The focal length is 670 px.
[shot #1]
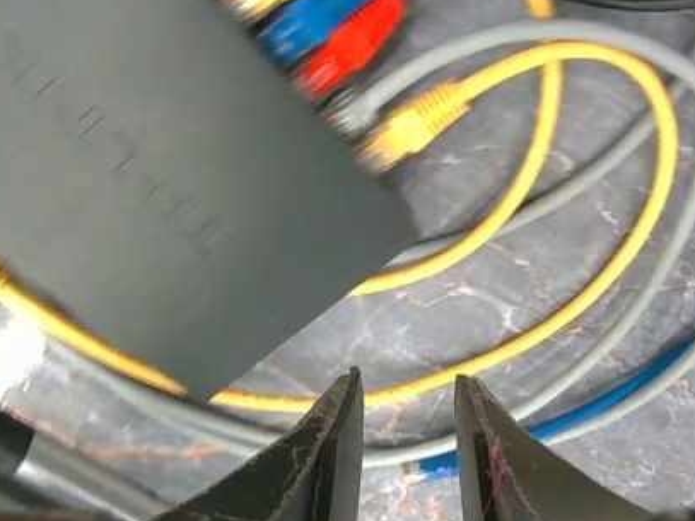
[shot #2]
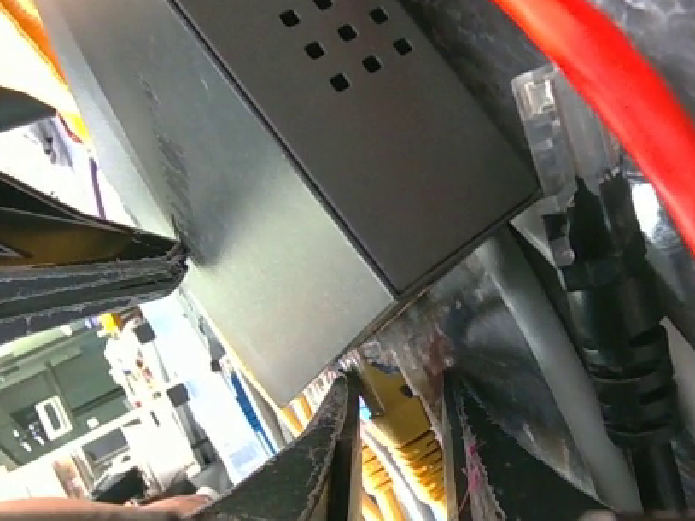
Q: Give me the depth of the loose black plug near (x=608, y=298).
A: about 7.9 cm
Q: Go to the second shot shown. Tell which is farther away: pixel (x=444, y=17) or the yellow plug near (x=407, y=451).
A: the yellow plug near (x=407, y=451)
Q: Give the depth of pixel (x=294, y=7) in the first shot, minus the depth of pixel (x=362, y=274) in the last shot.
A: 10.4 cm
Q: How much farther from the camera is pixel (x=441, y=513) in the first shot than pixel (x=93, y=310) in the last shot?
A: 14.7 cm
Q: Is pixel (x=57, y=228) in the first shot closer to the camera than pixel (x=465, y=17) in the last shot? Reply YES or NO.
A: NO
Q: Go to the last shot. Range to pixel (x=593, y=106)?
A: about 6.0 cm
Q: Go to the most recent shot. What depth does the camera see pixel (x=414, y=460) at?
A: about 14.0 cm
